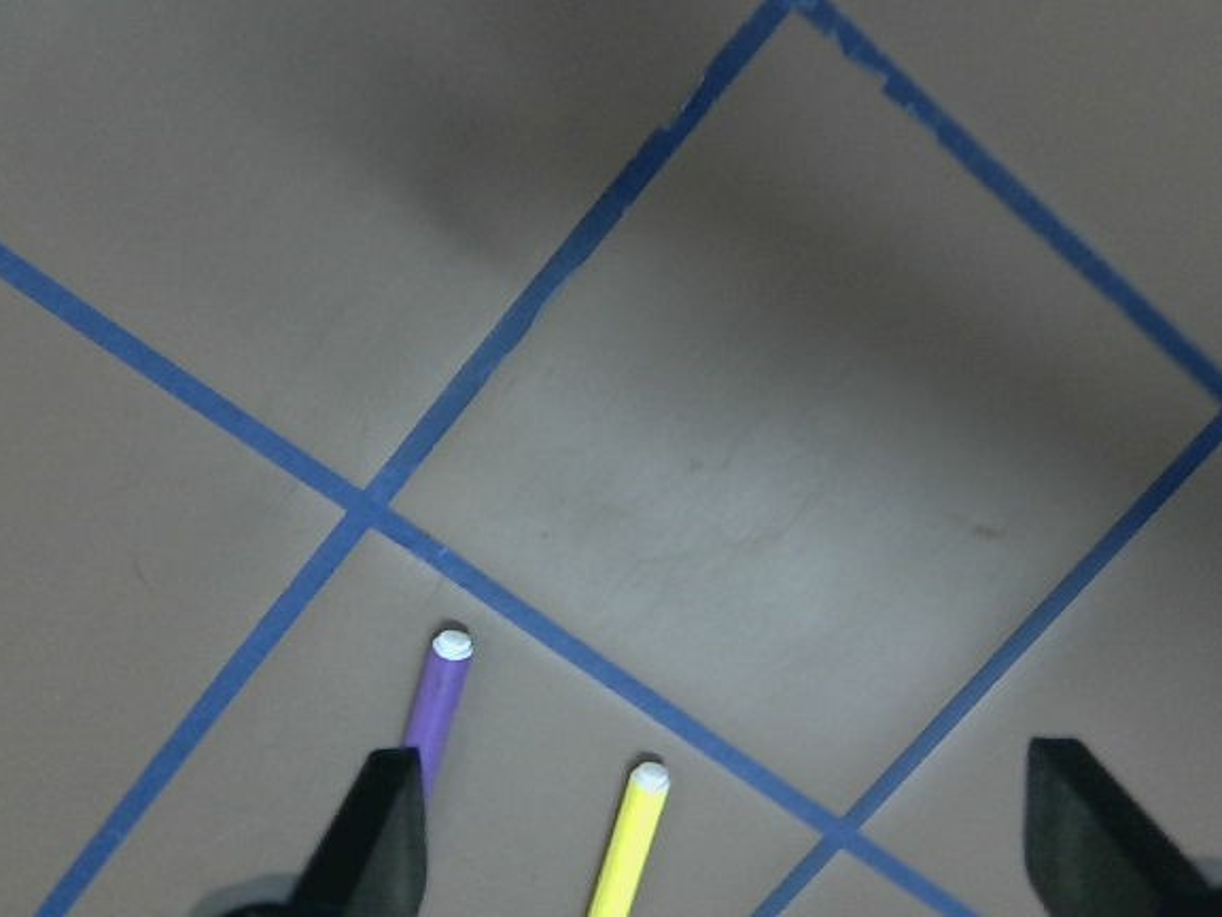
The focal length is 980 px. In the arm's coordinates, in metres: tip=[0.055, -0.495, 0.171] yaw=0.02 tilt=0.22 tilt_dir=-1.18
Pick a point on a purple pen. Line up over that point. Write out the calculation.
Purple pen: pixel (450, 652)
Going straight down, the gripper lands at: (636, 420)
Error right in the image ≈ -0.067 m
Error up in the image ≈ -0.084 m
Image right, in the arm's axes = (cos(yaw), sin(yaw)) = (cos(0.02), sin(0.02)) = (1.000, 0.020)
Image up, in the arm's axes = (-sin(yaw), cos(yaw)) = (-0.020, 1.000)
Move = error right × image right + error up × image up = -0.067 × (1.000, 0.020) + (-0.084) × (-0.020, 1.000) = (-0.065, -0.085) m
Goal = tip + move = (0.055, -0.495) + (-0.065, -0.085) = (-0.010, -0.580) m
Distance to move = √((-0.065)² + (-0.085)²) = 0.107 m
Lined up already (within 0.02 m)? 0.107 ≥ 0.02, so no
